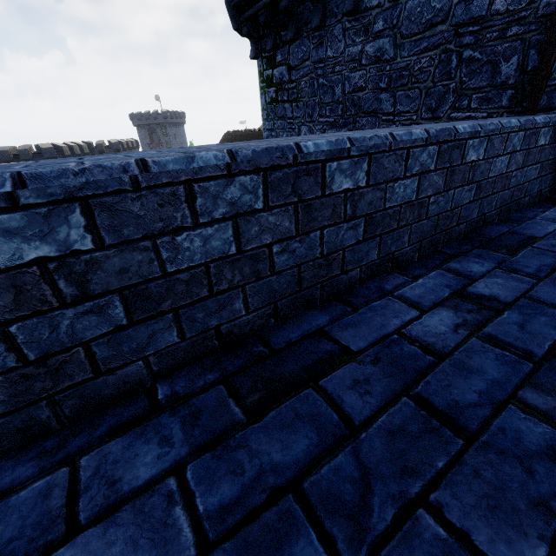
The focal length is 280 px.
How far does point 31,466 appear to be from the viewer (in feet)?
3.58

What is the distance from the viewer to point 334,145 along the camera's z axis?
1.53 metres

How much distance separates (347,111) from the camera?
21.9 feet

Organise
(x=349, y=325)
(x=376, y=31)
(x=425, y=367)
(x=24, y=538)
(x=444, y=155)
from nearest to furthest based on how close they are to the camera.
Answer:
(x=24, y=538)
(x=425, y=367)
(x=349, y=325)
(x=444, y=155)
(x=376, y=31)

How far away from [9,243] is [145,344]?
2.09 ft

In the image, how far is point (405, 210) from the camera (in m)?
2.08

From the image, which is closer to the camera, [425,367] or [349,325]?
[425,367]

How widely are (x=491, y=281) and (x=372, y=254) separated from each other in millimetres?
900

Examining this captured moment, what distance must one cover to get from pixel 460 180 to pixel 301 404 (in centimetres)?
232

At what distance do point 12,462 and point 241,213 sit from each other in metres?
1.39

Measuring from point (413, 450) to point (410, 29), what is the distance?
6771 millimetres

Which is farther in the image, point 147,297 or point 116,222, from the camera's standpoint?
point 147,297

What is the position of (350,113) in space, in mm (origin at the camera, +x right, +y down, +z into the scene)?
(1724, -3912, 6605)

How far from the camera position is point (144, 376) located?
4.49 ft

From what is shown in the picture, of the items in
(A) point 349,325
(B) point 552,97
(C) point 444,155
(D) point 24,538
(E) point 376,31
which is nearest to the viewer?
(D) point 24,538

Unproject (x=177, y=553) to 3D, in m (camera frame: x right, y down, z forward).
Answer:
(-0.30, 0.82, 0.82)

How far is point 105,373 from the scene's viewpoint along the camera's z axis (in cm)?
125

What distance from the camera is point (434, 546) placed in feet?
2.61

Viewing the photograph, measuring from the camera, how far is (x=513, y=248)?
256 cm

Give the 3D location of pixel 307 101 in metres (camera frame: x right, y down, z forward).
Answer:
(0.82, -4.83, 7.60)

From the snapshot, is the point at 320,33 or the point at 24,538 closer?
the point at 24,538

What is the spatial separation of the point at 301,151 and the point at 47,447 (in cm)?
174

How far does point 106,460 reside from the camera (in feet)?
3.50
